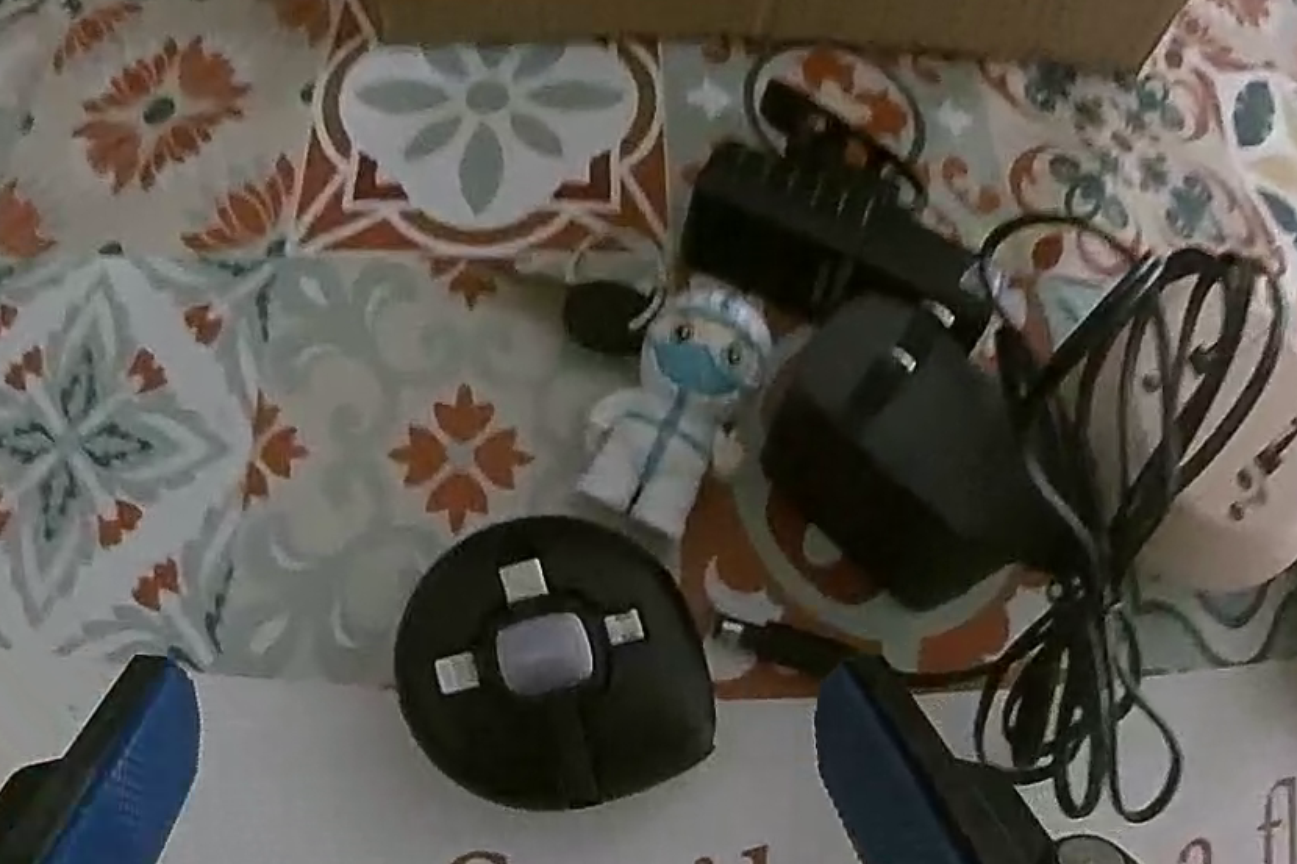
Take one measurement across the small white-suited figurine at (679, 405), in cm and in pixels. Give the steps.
Physical size ≈ 2.4 cm
Endpoints: (639, 379), (741, 446)
Size in the image = sqrt((741 - 639)^2 + (446 - 379)^2) = 122 px
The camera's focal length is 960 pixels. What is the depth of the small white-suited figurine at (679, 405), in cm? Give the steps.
Distance = focal length * physical size / size in the image = 960 * 2.4 / 122 = 18.9 cm
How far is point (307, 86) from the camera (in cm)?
24.4
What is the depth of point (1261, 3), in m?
0.258
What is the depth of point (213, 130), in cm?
24.1
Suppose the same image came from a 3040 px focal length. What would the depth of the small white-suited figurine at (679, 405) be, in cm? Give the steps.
Distance = focal length * physical size / size in the image = 3040 * 2.4 / 122 = 59.8 cm
